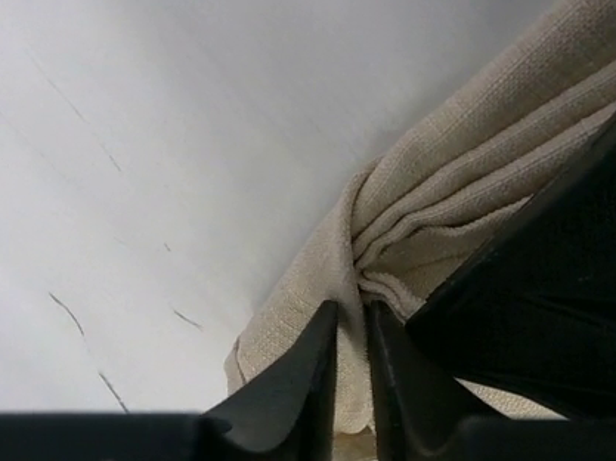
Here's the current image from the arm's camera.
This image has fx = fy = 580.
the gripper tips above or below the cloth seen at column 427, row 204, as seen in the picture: Below.
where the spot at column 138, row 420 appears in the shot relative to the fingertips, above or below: Below.
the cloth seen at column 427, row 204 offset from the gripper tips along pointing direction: 0.013 meters.
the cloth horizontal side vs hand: Right.
